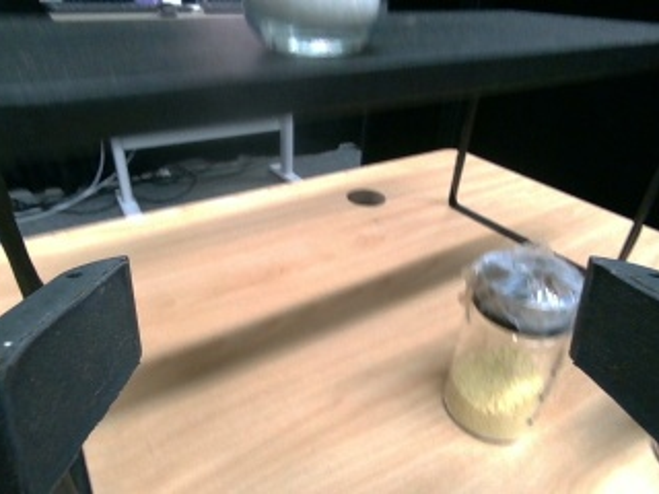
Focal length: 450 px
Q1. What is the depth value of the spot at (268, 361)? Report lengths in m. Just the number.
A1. 0.33

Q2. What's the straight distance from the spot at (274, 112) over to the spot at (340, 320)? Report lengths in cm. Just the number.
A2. 25

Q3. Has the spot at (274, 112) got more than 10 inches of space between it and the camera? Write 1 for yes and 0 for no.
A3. 0

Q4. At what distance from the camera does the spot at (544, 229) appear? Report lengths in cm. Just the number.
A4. 52

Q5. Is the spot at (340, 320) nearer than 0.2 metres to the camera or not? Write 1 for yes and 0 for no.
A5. 0

